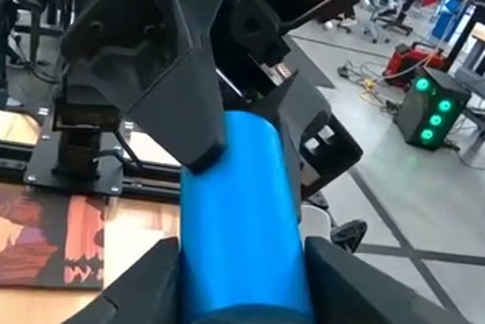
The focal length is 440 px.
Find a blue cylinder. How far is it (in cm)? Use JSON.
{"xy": [246, 317], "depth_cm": 8.7}
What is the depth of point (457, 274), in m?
2.161
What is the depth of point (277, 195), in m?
0.107
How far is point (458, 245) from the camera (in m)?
2.377
